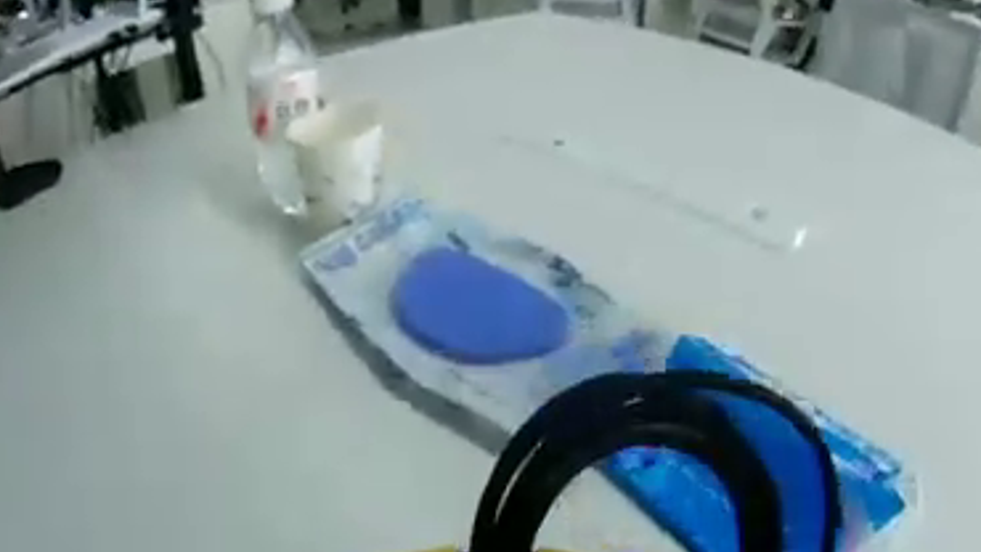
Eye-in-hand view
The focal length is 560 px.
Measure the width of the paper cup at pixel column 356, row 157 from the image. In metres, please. My estimate is 0.054 metres.
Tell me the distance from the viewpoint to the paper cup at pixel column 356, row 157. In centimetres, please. Around 34.3 centimetres.
